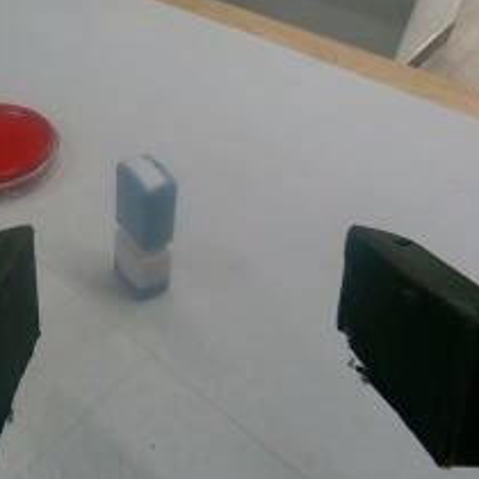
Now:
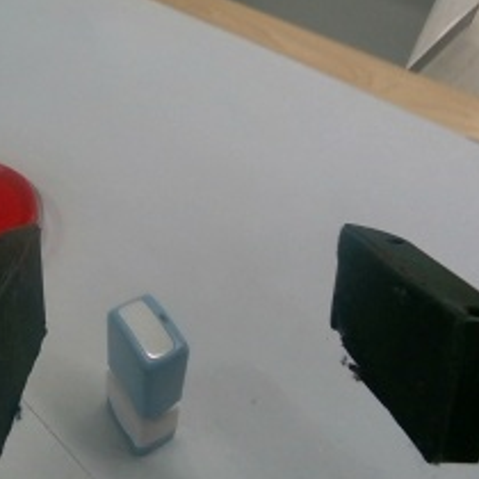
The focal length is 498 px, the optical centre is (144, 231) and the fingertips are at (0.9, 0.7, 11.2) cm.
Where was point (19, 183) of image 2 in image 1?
[40, 124]
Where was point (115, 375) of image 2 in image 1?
[122, 226]
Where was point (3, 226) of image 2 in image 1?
[29, 150]
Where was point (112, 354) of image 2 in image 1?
[120, 206]
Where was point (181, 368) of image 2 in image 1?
[172, 199]
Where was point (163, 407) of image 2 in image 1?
[158, 240]
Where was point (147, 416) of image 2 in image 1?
[146, 248]
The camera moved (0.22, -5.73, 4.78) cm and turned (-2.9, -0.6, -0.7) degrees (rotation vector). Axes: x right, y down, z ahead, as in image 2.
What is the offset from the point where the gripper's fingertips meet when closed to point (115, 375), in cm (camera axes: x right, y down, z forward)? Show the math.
Match in image 1: (122, 226)
Lens distortion: small
Without the rotation = (122, 226) rotated by (2.9, 0.6, 0.7) degrees = (127, 201)
Disparity in y = 201 - 375 = -174 px
Pixels from centre = 201 - 231 = -30 px
Depth = (focal length * move down - pixels from centre * move ahead) / disparity = (498 * (-5.73) - (-30) * 4.78) / (-174) = (-2853.54 - (-143.4)) / (-174) = -2710.14 / (-174) = 15.6 cm
Right of the camera = (x - centre x) * depth / focal length = (115 - 144) * 15.6 / 498 = -0.9 cm
Down from the camera = (y - centre y) * depth / focal length = (375 - 231) * 15.6 / 498 = 4.5 cm
From the fingertips = (right, down, depth) - fingertips = (-0.9, 4.5, 15.6) - (0.9, 0.7, 11.2) = (-1.8, 3.8, 4.4) cm
Between the fingers? no
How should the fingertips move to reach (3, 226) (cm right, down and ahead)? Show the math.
Match in image 1: (29, 150)
Lens distortion: small
Without the rotation = (29, 150) rotated by (2.9, 0.6, 0.7) degrees = (35, 123)
Disparity in y = 123 - 226 = -103 px
Pixels from centre = 123 - 231 = -108 px
Depth = (focal length * move down - pixels from centre * move ahead) / disparity = (498 * (-5.73) - (-108) * 4.78) / (-103) = (-2853.54 - (-516.24)) / (-103) = -2337.3 / (-103) = 22.7 cm
Right of the camera = (x - centre x) * depth / focal length = (3 - 144) * 22.7 / 498 = -6.4 cm
Down from the camera = (y - centre y) * depth / focal length = (226 - 231) * 22.7 / 498 = -0.2 cm
From the fingertips = (right, down, depth) - fingertips = (-6.4, -0.2, 22.7) - (0.9, 0.7, 11.2) = (-7.3, -0.9, 11.5) cm
Between the fingers? no
